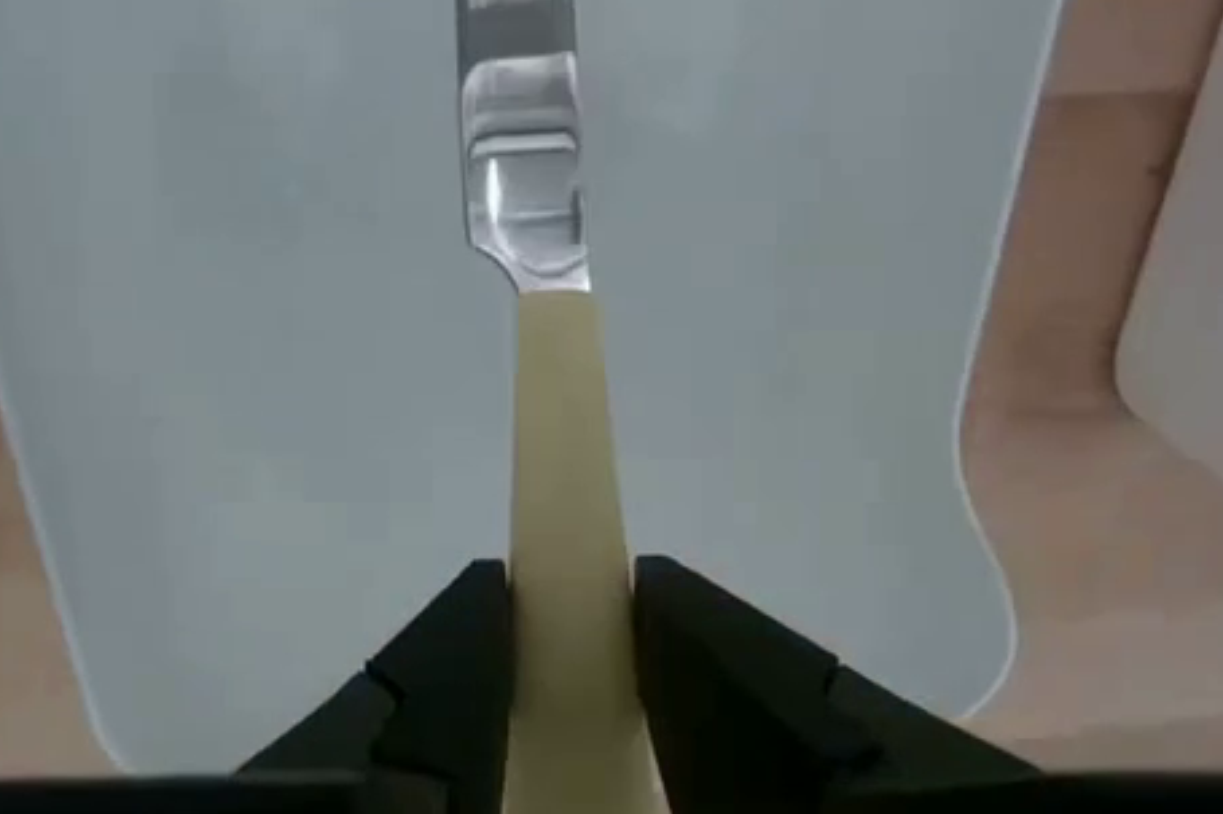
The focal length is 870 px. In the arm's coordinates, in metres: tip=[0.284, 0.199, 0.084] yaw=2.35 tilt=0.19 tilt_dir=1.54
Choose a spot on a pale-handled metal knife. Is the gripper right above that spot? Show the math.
Pale-handled metal knife: pixel (541, 350)
Where the gripper would land: (563, 586)
Gap right in the picture: about -0.002 m
Gap up in the picture: about 0.029 m
Picture right, in the arm's axes = (cos(yaw), sin(yaw)) = (cos(2.35), sin(2.35)) = (-0.703, 0.711)
Picture up, in the arm's axes = (-sin(yaw), cos(yaw)) = (-0.711, -0.703)
Move = gap right * picture right + gap up * picture up = -0.002 * (-0.703, 0.711) + 0.029 * (-0.711, -0.703) = (-0.019, -0.022) m
New position = tip + move = (0.284, 0.199) + (-0.019, -0.022) = (0.265, 0.177) m
Distance to move = sqrt((-0.019)^2 + (-0.022)^2) = 0.029 m
Lined up (within 0.02 m)? 0.029 >= 0.02, so no
